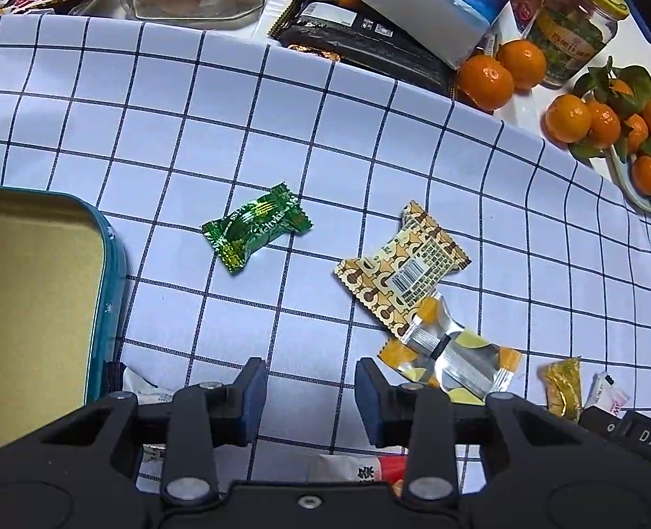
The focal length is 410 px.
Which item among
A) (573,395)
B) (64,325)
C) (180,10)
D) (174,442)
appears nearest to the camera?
(174,442)

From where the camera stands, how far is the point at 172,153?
0.236m

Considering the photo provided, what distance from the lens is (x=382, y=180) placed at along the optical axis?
259mm

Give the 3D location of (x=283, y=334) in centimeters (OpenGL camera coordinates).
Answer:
(-2.3, -3.8, -22.0)

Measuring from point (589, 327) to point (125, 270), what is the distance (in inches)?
12.26

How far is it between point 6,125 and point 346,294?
25.2 centimetres

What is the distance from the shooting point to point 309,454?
20.2 cm

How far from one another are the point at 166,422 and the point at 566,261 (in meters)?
0.289

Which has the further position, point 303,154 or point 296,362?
point 303,154

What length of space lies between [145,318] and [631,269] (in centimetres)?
37.4

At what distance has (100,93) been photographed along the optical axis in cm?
22.0

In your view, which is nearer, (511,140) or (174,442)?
(174,442)

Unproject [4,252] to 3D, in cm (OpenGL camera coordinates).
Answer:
(-19.7, 0.9, -19.7)

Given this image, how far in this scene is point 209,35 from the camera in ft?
0.704

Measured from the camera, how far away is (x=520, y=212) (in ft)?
0.907

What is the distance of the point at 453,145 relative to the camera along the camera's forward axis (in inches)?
10.28

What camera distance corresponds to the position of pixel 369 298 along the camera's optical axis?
0.733 feet

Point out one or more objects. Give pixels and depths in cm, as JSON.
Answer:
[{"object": "tray", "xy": [624, 177], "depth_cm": 30.8}, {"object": "brown-patterned packet", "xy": [404, 268], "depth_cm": 22.3}, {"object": "silver-yellow packet", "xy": [454, 356], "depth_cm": 21.5}, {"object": "white sachet", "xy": [608, 397], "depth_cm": 23.9}, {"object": "green candy", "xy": [255, 226], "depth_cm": 21.9}, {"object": "small gold candy", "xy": [563, 386], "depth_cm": 22.4}]
